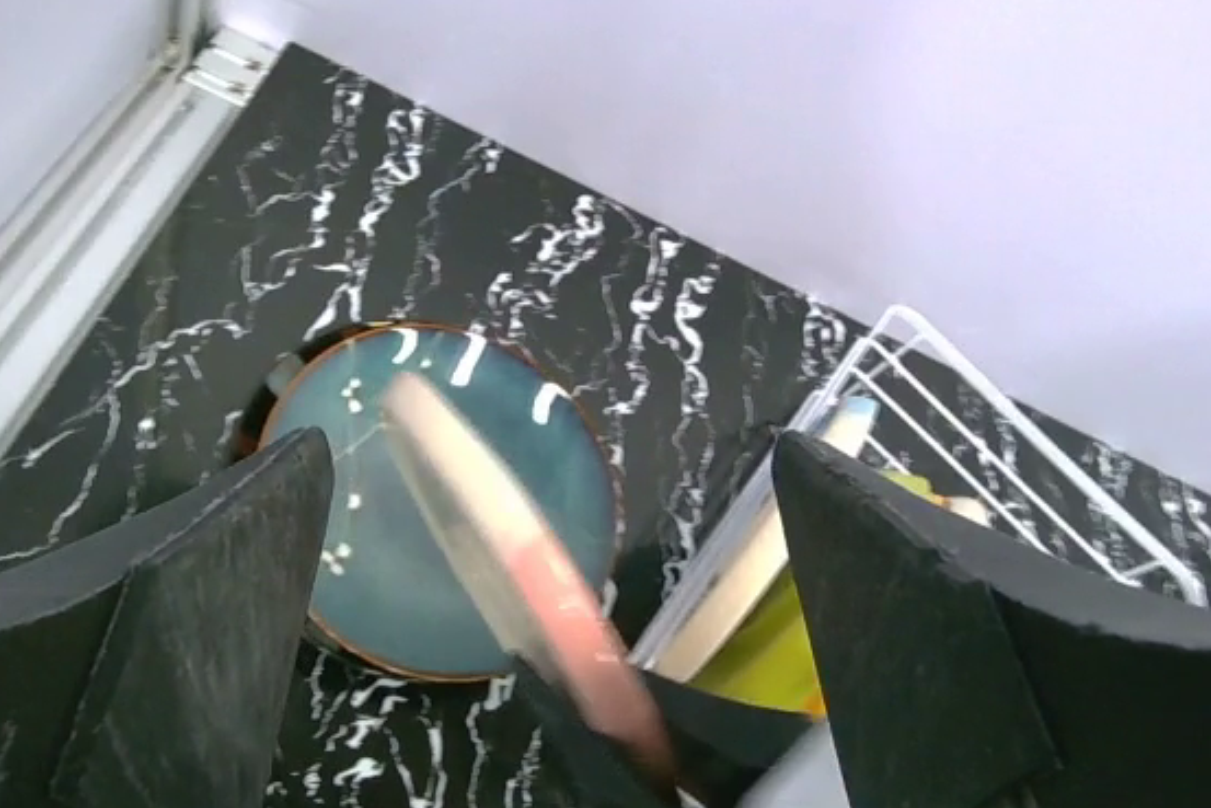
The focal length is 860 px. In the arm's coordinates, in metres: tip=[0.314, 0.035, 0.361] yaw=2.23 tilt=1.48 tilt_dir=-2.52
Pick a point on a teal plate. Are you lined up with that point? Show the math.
Teal plate: pixel (388, 601)
Where the gripper would land if lowered straight down: (271, 759)
Gap right in the image ≈ 0.042 m
Gap up in the image ≈ 0.077 m
Image right, in the arm's axes = (cos(yaw), sin(yaw)) = (cos(2.23), sin(2.23)) = (-0.612, 0.790)
Image up, in the arm's axes = (-sin(yaw), cos(yaw)) = (-0.790, -0.612)
Move = gap right × image right + gap up × image up = 0.042 × (-0.612, 0.790) + 0.077 × (-0.790, -0.612) = (-0.087, -0.014) m
Target = tip + move = (0.314, 0.035) + (-0.087, -0.014) = (0.227, 0.021) m
Length of the move = √((-0.087)² + (-0.014)²) = 0.088 m
Lined up (within 0.02 m)? 0.088 ≥ 0.02, so no
